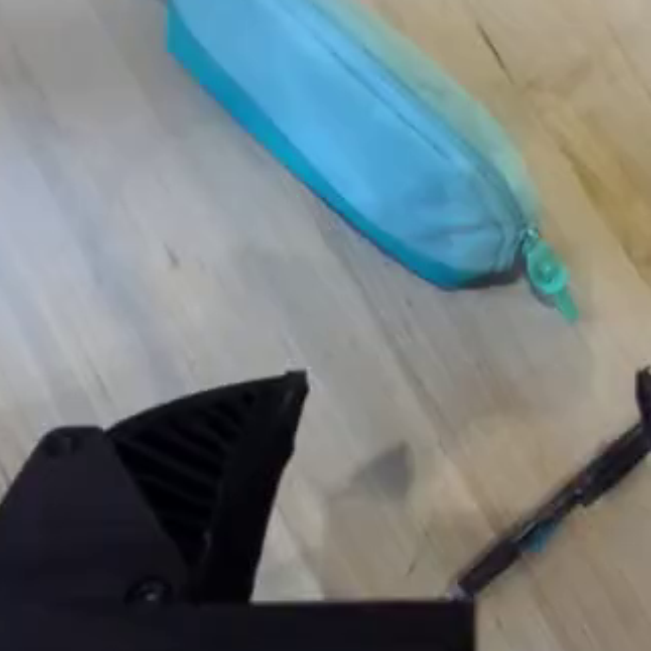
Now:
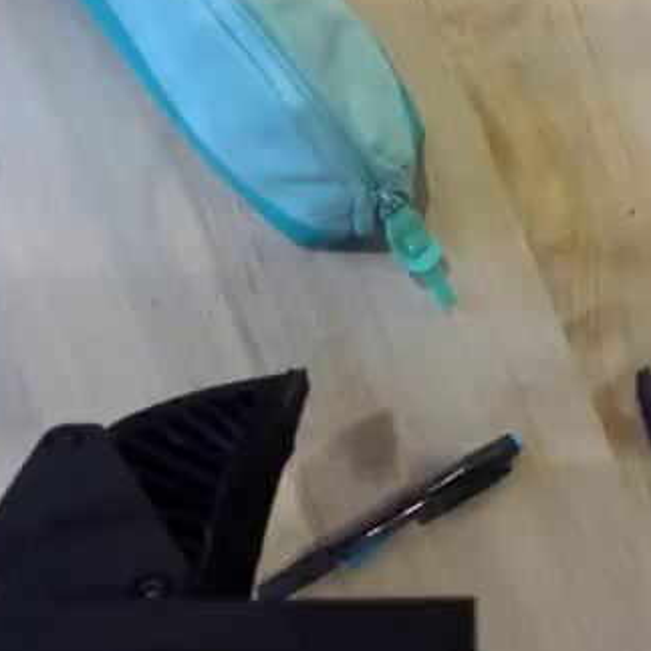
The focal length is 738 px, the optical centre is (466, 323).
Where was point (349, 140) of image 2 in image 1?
[506, 191]
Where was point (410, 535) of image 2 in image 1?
[578, 523]
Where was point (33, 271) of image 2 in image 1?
[219, 343]
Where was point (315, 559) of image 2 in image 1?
[503, 548]
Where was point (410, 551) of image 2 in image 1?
[578, 530]
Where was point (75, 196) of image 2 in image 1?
[245, 276]
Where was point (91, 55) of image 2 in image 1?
[240, 157]
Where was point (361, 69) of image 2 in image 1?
[493, 135]
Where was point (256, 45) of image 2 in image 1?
[429, 127]
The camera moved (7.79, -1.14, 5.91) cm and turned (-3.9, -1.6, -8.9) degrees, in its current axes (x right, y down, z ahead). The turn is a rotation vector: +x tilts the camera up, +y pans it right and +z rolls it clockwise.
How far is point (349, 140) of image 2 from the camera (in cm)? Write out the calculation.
Same point in image 1: (506, 191)
Lens distortion: small
With the camera's turn undone = (506, 191) rotated by (3.9, 1.6, 8.9) degrees = (552, 148)
Parallax in x = 552 - 349 = 203 px
Pixels from centre = 552 - 466 = 86 px
Depth = (focal length * move right - pixels from centre * move ahead) / parallax = (738 * 7.79 - 86 * 5.91) / 203 = (5749.02 - 508.26) / 203 = 5240.76 / 203 = 25.8 cm
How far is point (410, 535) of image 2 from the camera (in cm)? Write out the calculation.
Same point in image 1: (578, 523)
Lens distortion: small
With the camera's turn undone = (578, 523) rotated by (3.9, 1.6, 8.9) degrees = (569, 487)
Parallax in x = 569 - 410 = 159 px
Pixels from centre = 569 - 466 = 103 px
Depth = (focal length * move right - pixels from centre * move ahead) / parallax = (738 * 7.79 - 103 * 5.91) / 159 = (5749.02 - 608.73) / 159 = 5140.29 / 159 = 32.3 cm
